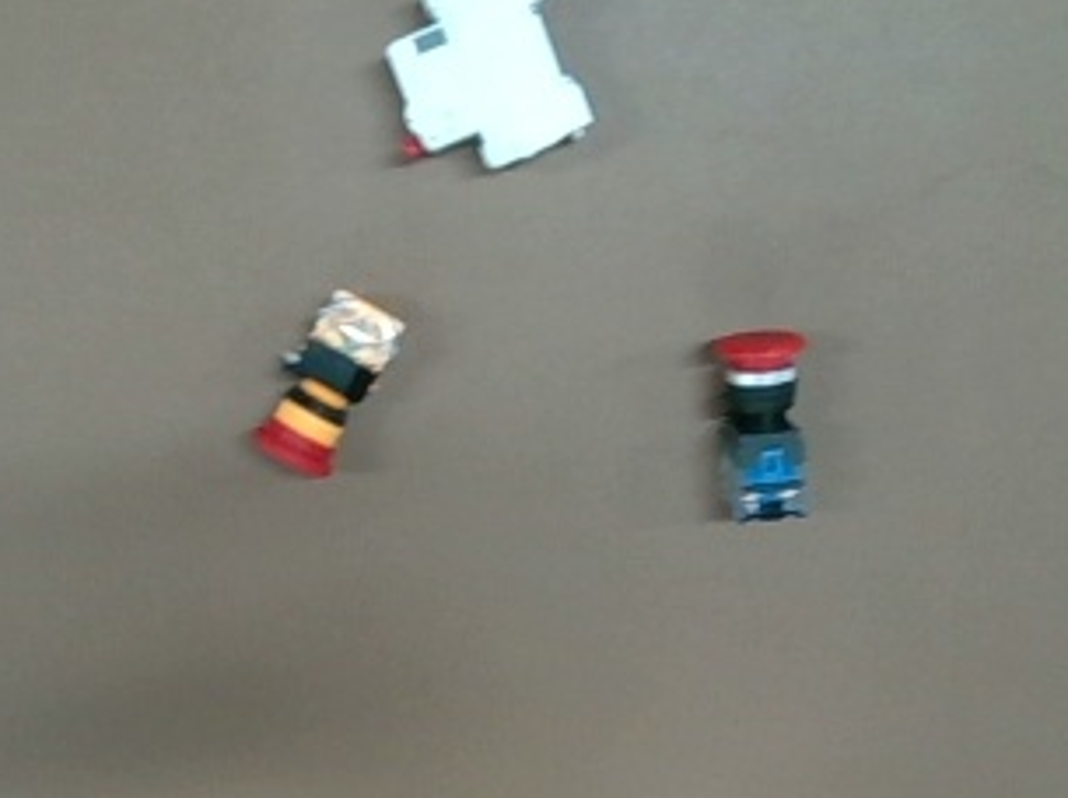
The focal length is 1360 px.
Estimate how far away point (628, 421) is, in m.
0.608
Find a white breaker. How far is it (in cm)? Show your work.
Pixel: (484, 61)
Endpoints: (400, 96), (551, 40)
Apparent span = √((551 − 400)² + (96 − 40)²) = 161 px
Real span ≈ 6.4 cm
Distance from the camera = focal length × real span ÷ apparent span = 1360 × 6.4 ÷ 161 = 54.1 cm
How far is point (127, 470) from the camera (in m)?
0.616
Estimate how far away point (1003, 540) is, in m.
0.619
